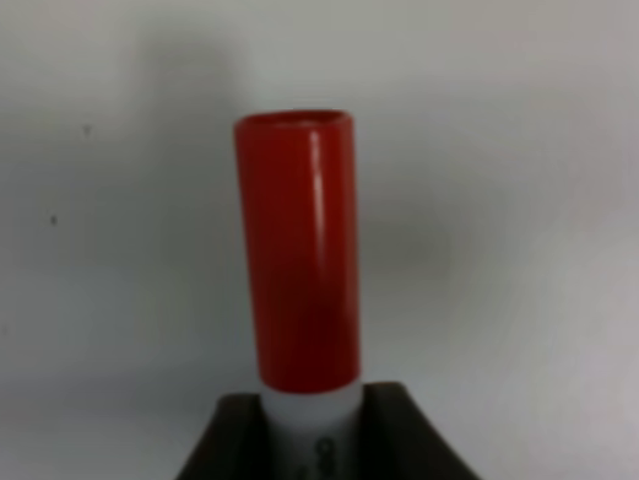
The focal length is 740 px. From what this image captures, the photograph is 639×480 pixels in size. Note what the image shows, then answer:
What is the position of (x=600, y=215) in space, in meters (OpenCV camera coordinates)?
(0.056, -0.005, 0.150)

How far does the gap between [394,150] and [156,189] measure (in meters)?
0.048

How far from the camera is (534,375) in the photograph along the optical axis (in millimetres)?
154

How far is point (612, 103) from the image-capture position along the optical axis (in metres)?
0.147

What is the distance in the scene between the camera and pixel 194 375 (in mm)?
154

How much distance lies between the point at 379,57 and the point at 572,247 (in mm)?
54

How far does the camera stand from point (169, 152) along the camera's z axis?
14.7cm

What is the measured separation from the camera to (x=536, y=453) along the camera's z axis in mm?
157

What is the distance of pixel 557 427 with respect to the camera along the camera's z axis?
0.512 ft

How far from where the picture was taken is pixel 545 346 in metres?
0.154

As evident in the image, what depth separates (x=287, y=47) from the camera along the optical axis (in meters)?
0.145

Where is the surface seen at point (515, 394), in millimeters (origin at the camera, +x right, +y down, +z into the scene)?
(40, 32, 155)

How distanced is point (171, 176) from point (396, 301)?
0.052m

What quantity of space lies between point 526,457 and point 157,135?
0.100 meters
